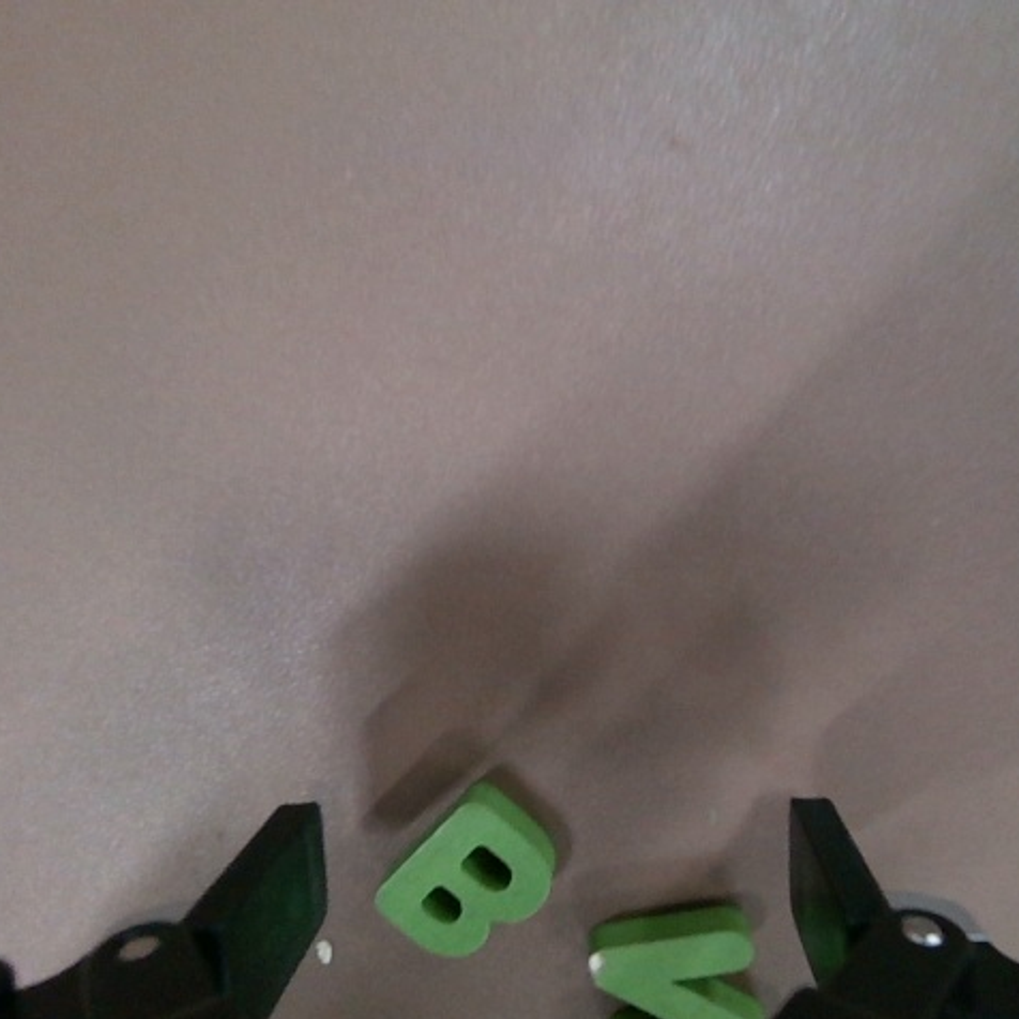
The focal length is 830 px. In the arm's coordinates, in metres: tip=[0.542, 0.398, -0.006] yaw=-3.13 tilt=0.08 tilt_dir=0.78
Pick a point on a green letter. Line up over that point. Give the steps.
Green letter: pixel (480, 872)
Where the gripper would land: (556, 818)
Error right in the picture ≈ -0.014 m
Error up in the picture ≈ -0.009 m
Picture right, in the arm's axes = (cos(yaw), sin(yaw)) = (cos(-3.13), sin(-3.13)) = (-1.000, -0.012)
Picture up, in the arm's axes = (-sin(yaw), cos(yaw)) = (0.012, -1.000)
Move = error right × picture right + error up × picture up = -0.014 × (-1.000, -0.012) + (-0.009) × (0.012, -1.000) = (0.014, 0.009) m
Goal = tip + move = (0.542, 0.398) + (0.014, 0.009) = (0.556, 0.407) m
Length of the move = √(0.014² + 0.009²) = 0.017 m
Lined up before the move (within 0.02 m)? 0.017 < 0.02, so yes
